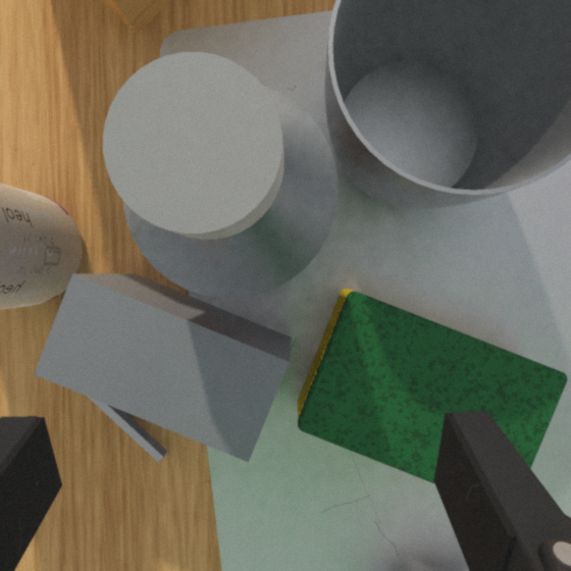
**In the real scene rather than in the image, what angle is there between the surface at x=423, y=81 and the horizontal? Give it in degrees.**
0

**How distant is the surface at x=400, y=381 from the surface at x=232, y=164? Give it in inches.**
5.1

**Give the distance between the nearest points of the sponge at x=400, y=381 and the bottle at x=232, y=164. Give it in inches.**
0.8

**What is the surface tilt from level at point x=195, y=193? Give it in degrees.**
0

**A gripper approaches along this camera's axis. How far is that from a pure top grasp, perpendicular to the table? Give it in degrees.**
2

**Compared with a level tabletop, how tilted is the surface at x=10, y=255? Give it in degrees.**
90

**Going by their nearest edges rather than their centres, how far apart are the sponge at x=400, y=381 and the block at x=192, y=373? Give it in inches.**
0.5

